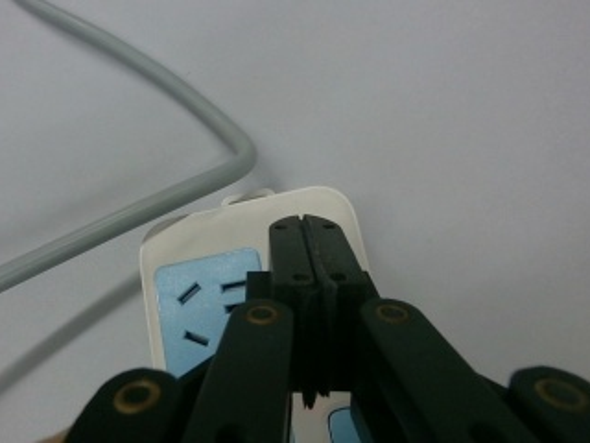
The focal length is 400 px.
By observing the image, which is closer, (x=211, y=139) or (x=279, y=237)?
(x=279, y=237)

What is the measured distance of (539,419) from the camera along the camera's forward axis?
0.176ft

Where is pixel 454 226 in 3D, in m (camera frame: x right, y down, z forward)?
(0.059, 0.002, 0.152)

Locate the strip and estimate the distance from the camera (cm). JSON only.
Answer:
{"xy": [201, 250], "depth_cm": 12.5}

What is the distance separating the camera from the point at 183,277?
4.88 inches

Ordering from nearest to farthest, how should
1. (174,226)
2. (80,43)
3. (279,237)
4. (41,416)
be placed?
(279,237), (174,226), (41,416), (80,43)

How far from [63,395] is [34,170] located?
96 millimetres

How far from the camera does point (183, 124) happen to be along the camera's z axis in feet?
0.55

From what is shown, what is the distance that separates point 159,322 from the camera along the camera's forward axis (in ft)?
0.40

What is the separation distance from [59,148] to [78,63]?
41mm

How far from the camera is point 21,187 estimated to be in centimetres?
16.8

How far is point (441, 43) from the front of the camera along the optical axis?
0.17 metres

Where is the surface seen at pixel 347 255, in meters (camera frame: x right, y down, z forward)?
(0.011, 0.007, 0.088)

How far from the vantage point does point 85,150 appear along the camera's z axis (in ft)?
0.55

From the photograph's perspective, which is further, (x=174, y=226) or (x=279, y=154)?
(x=279, y=154)

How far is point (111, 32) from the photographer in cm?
18.0

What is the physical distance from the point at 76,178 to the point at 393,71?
0.14 meters

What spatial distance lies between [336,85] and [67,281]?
13.7cm
